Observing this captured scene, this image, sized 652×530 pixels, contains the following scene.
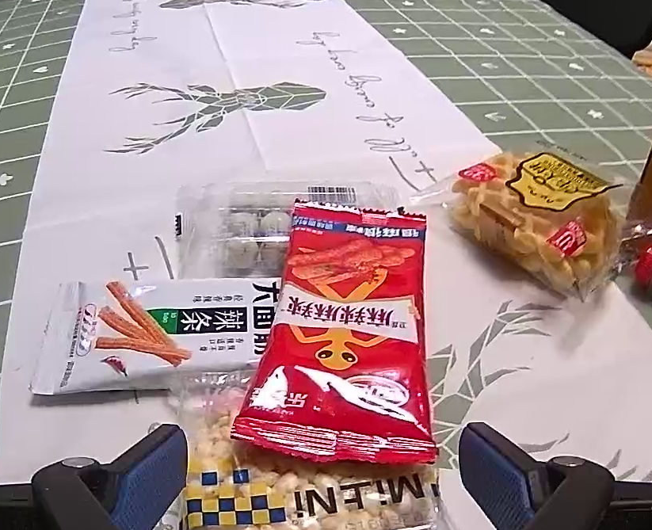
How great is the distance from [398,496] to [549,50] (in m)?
0.514

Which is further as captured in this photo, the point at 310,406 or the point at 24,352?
the point at 24,352

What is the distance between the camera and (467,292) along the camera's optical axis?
0.273 meters

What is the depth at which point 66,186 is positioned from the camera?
33.0 cm

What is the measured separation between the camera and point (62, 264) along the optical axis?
27.7 centimetres

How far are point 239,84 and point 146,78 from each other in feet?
0.263

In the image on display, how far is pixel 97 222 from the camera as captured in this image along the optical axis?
11.91 inches

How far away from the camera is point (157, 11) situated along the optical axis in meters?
0.585

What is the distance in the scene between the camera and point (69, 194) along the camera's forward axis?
1.059 ft

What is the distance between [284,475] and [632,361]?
6.69 inches

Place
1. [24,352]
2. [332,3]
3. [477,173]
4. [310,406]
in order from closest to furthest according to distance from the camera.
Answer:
[310,406]
[24,352]
[477,173]
[332,3]

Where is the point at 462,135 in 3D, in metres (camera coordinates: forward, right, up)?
(0.388, 0.092, 0.088)

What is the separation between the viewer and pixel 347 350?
20.1cm

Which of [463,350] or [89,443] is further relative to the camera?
[463,350]

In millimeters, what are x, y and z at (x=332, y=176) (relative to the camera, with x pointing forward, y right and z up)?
(342, 4, 52)

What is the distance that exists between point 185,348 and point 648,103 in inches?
18.19

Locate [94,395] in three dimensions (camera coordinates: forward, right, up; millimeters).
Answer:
(220, -92, -51)

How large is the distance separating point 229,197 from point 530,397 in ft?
0.568

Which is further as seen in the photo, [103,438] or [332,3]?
[332,3]

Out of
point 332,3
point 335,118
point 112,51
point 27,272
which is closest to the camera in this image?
point 27,272

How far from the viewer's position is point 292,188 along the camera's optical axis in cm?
29.8

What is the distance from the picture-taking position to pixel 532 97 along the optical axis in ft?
1.465

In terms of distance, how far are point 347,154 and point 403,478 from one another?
0.762 feet
